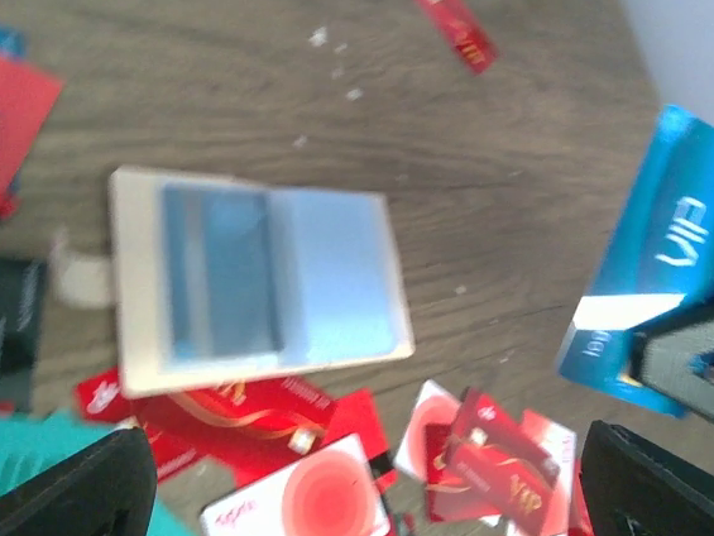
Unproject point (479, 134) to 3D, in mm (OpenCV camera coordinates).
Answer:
(99, -108, 400)

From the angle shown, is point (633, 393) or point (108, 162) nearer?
point (633, 393)

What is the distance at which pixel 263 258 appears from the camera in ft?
0.837

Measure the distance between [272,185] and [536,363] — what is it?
0.226 meters

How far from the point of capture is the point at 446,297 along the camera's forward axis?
330 mm

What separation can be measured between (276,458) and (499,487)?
5.98 inches

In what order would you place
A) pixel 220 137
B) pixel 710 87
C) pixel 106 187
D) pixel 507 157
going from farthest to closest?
1. pixel 710 87
2. pixel 507 157
3. pixel 220 137
4. pixel 106 187

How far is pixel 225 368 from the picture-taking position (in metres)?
0.233

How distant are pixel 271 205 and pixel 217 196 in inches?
1.12

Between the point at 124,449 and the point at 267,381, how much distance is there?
0.165 meters

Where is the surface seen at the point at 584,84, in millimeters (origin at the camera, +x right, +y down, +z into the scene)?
(241, -195, 521)

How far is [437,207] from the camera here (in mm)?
349

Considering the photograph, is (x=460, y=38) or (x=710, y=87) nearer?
(x=460, y=38)

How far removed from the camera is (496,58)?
0.443m

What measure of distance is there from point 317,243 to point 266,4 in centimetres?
16.7

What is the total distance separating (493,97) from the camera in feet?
1.391

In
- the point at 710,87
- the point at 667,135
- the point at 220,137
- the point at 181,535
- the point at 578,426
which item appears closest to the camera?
the point at 667,135

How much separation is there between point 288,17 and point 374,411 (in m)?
0.257

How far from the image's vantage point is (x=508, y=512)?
0.304m

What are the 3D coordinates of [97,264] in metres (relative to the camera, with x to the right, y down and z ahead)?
(-0.117, -0.001, 0.223)

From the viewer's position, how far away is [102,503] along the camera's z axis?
3.06 inches

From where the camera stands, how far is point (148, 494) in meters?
0.093

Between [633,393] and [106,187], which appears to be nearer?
[633,393]
